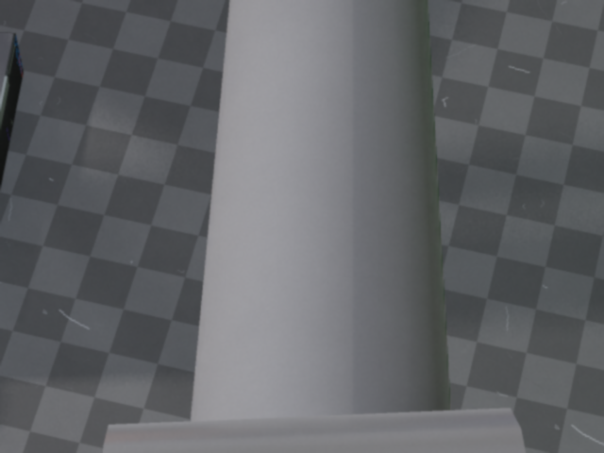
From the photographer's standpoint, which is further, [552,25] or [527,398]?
[552,25]

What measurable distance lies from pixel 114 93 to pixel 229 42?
0.352 m

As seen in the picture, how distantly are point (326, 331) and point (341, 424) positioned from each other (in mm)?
32

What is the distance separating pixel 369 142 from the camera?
467mm

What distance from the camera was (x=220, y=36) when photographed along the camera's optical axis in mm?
892

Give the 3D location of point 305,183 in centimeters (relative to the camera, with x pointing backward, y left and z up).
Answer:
(-45.2, -0.1, 0.9)

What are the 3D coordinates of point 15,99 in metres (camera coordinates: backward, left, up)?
(-0.869, 0.116, 0.051)

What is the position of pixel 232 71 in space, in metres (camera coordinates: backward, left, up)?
(-0.513, 0.017, 0.037)

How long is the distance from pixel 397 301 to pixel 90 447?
39.2 cm

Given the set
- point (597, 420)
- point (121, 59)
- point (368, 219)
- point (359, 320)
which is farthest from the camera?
point (121, 59)

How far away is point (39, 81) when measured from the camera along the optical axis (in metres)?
0.881

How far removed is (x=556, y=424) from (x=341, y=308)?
401mm

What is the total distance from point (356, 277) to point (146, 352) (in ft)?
1.316

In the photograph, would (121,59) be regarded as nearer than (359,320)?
No

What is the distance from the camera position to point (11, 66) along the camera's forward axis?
33.66 inches

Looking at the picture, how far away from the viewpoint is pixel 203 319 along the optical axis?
44.5cm

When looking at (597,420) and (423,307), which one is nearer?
(423,307)

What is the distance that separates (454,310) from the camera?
0.828m

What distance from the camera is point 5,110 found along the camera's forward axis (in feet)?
2.786

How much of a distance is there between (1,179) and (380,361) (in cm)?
46.8

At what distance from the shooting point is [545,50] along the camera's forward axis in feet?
2.915

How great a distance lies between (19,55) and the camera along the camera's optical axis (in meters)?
0.869

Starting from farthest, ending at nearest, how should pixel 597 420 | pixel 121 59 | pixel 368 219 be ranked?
pixel 121 59
pixel 597 420
pixel 368 219
